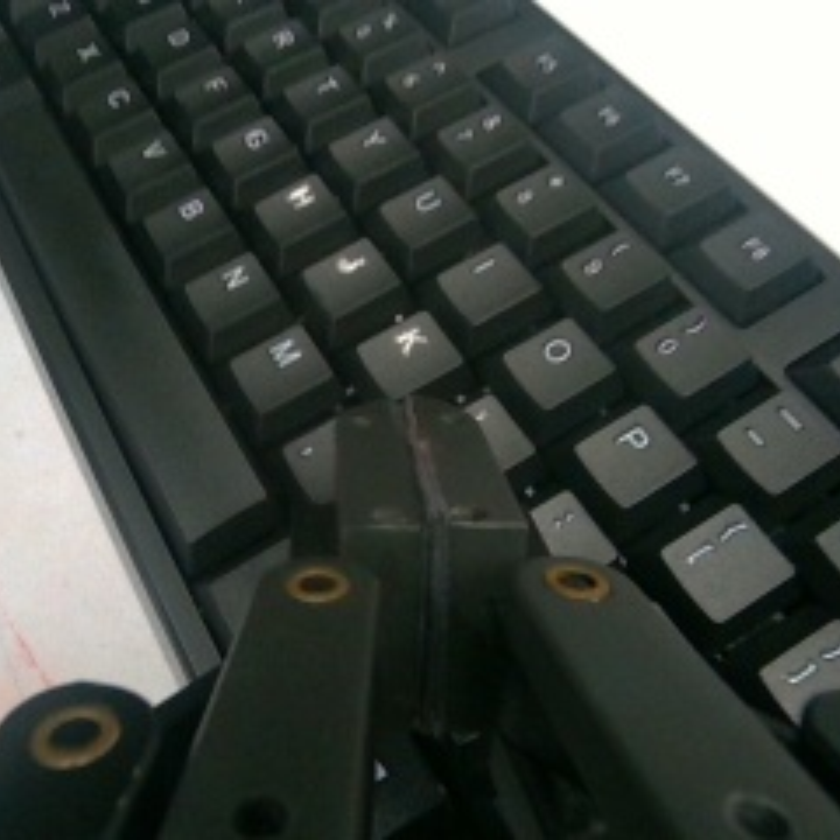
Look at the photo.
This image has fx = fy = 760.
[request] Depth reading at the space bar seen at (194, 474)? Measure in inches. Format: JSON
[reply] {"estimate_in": 4.8}
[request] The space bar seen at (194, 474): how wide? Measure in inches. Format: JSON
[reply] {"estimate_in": 0.6}
